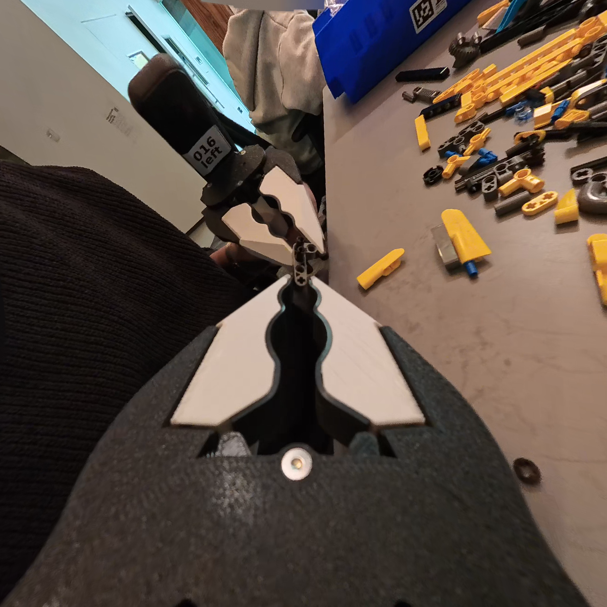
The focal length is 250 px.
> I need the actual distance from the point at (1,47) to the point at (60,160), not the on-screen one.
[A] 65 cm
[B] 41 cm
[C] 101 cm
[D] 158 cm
C
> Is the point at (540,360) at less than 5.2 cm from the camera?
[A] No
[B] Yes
A
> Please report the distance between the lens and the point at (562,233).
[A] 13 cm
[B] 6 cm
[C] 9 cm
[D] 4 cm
A
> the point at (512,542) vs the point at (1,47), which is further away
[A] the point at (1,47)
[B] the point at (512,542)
A
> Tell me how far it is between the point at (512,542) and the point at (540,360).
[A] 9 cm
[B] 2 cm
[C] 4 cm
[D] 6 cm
A
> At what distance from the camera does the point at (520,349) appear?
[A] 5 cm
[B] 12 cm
B
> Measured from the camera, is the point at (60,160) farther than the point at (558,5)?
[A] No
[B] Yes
B
